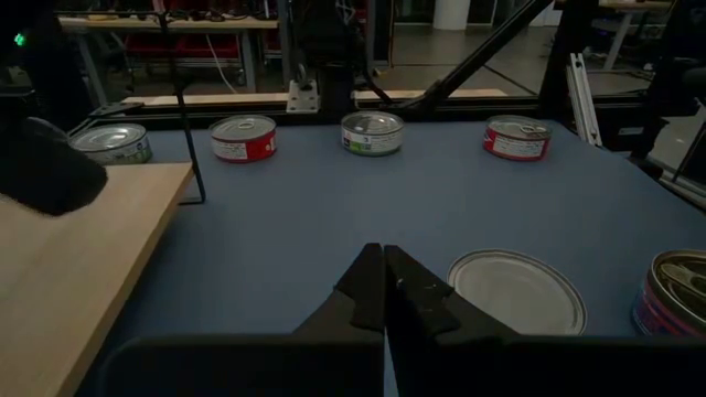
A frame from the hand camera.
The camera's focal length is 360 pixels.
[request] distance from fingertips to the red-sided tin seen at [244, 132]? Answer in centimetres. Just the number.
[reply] 38.5
